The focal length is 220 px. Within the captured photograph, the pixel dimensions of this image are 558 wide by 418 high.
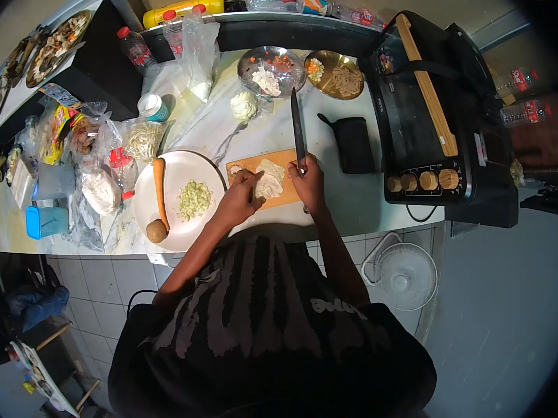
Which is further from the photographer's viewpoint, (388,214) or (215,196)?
(388,214)

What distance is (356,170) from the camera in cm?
58.1

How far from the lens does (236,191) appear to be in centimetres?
44.8

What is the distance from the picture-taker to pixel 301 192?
46.2 centimetres

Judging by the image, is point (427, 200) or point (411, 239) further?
point (411, 239)

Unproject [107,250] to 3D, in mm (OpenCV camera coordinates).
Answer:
(-509, 123, 483)

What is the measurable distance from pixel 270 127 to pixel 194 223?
32.2 centimetres

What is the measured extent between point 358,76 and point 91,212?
944 millimetres

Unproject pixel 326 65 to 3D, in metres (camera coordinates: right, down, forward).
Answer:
(0.160, -0.454, 0.556)

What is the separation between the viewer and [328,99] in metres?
0.57

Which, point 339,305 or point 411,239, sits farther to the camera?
point 411,239

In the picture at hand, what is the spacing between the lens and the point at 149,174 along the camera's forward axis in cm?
47.4

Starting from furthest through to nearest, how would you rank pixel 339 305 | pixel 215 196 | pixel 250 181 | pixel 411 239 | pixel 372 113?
pixel 411 239, pixel 372 113, pixel 215 196, pixel 250 181, pixel 339 305

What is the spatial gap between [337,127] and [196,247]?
0.48 m

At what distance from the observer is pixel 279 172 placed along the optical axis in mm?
539

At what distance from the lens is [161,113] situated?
0.45m

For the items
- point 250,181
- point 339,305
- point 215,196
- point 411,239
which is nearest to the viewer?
point 339,305

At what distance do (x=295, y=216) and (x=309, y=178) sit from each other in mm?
133

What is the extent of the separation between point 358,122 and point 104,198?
0.74 metres

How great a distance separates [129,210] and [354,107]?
2.411 ft

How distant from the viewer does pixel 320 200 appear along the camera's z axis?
458 mm

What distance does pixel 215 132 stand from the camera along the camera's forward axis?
52.4 cm

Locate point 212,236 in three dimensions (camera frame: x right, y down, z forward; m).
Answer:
(-0.134, 0.055, 0.418)
